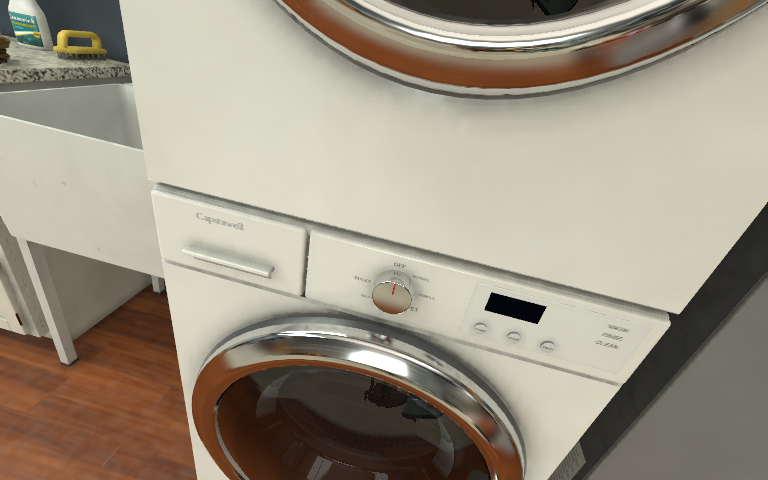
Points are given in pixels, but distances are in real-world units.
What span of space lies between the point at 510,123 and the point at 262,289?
15.66 inches

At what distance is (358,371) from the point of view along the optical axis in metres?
0.48

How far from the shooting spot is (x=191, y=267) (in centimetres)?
52.4

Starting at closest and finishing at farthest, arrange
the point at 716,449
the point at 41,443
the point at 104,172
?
the point at 716,449, the point at 104,172, the point at 41,443

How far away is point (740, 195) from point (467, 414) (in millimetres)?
393

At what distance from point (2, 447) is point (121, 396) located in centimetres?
26.7

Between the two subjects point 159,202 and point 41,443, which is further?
point 41,443

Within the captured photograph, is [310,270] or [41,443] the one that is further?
[41,443]

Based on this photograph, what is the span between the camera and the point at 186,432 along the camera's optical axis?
1.06m

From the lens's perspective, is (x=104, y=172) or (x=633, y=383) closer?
(x=633, y=383)

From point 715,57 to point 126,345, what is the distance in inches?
65.99

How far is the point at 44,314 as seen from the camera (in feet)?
3.50

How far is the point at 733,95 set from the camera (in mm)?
304

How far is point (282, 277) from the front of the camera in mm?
493

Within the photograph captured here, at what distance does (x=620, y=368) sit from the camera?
1.491 feet

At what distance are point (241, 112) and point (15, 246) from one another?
109.9 cm

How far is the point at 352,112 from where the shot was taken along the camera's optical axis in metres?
0.37

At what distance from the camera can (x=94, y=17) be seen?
1.19 meters

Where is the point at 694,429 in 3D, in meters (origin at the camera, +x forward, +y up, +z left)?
(0.540, -0.296, -0.484)

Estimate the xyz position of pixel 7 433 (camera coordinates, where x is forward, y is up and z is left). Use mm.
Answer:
(976, -545, 1061)

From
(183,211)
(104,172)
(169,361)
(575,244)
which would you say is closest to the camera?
(575,244)

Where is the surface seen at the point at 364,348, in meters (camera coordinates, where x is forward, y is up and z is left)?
(0.468, -0.147, 0.026)

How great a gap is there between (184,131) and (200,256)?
166mm
